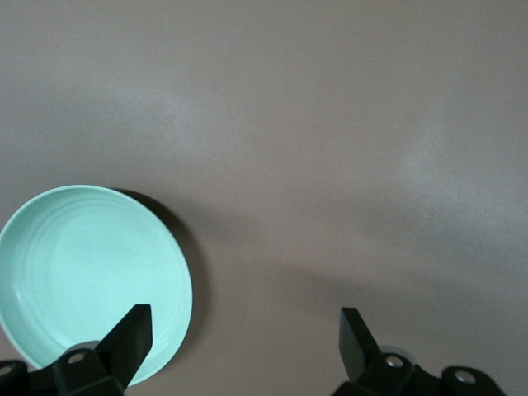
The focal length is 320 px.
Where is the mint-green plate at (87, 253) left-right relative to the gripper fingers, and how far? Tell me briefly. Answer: That's 17.0 centimeters left.
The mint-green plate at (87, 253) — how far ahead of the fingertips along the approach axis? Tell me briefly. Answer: 15.4 centimeters from the fingertips.
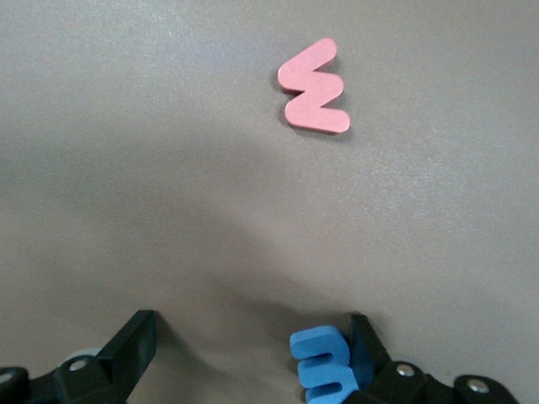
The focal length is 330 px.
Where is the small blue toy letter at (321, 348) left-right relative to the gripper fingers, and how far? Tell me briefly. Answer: That's 3.1 centimeters right.
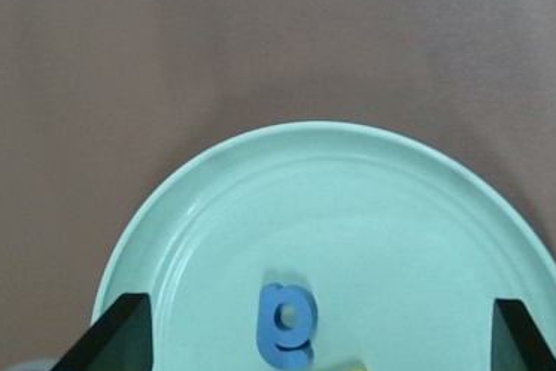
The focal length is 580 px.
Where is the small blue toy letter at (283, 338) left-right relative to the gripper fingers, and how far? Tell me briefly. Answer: That's 2.1 centimeters left.
